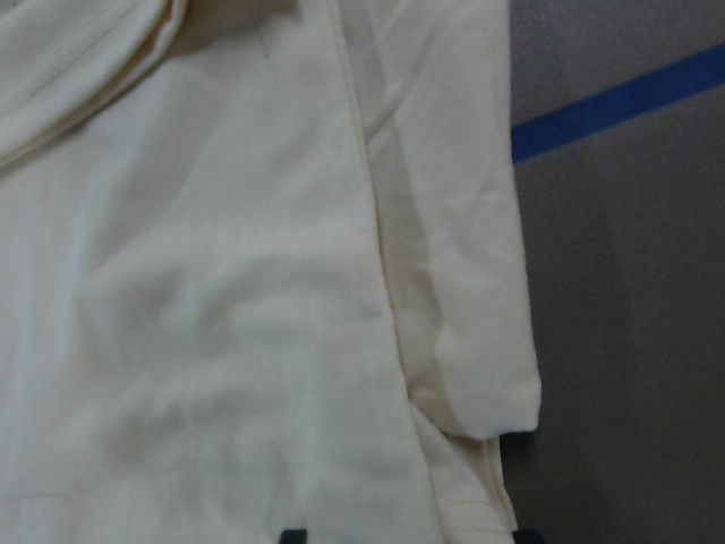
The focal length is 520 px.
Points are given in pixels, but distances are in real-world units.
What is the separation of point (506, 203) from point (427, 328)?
40 millimetres

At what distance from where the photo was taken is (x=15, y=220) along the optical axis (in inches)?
7.45

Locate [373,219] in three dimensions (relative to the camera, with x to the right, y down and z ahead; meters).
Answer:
(0.003, -0.015, 0.151)

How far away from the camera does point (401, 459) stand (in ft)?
0.464

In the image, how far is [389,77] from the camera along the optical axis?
0.505ft

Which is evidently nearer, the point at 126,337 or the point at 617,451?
the point at 617,451

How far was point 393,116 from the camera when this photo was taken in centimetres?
15.4

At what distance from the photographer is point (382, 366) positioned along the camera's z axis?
0.146 metres

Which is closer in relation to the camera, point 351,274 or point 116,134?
point 351,274

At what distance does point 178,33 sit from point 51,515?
0.171 meters

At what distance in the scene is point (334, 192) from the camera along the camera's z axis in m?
0.155

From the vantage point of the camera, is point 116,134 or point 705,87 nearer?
point 705,87

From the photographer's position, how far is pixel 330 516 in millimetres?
150

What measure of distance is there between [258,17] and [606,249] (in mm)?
125

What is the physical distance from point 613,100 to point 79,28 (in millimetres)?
173

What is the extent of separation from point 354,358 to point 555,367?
0.189 ft

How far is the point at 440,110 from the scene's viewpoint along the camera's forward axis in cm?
14.7

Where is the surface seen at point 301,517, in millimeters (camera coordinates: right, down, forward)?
(-18, 73, 154)

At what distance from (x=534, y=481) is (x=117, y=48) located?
0.188 meters

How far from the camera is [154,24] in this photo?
16.7cm

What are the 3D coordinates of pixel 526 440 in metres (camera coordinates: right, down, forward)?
(0.047, 0.049, 0.151)
